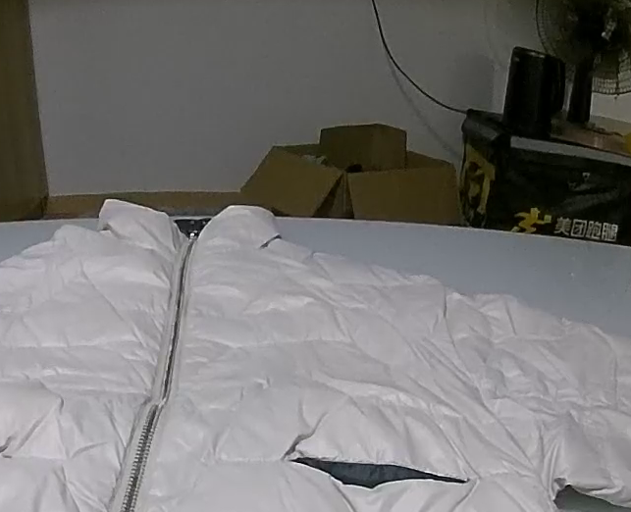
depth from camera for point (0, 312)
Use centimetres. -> From the lens, point (0, 312) is about 53.7 centimetres away.
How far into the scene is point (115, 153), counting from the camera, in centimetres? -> From where the picture was taken, point (115, 153) is about 204.1 centimetres away.
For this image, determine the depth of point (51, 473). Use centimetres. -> The camera sees point (51, 473) at a depth of 31.3 centimetres.
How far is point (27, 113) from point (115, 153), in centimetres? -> Point (115, 153) lies at a distance from point (27, 113) of about 34.2 centimetres.
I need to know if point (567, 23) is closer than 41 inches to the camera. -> nope
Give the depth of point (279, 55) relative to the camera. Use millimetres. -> Relative to the camera, point (279, 55) sits at a depth of 1965 millimetres.
